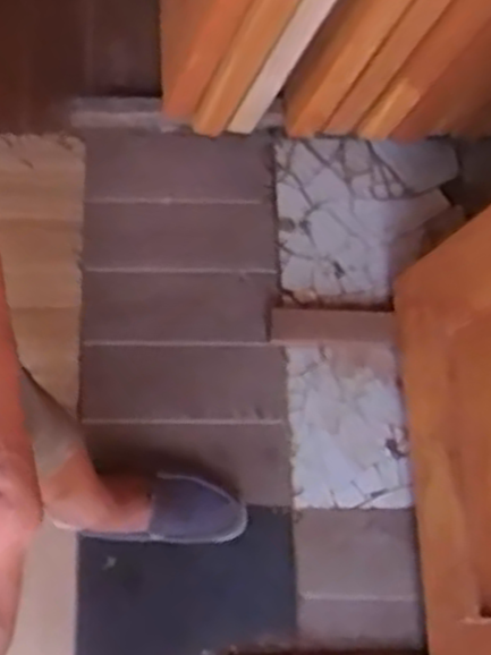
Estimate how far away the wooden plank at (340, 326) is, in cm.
135.3
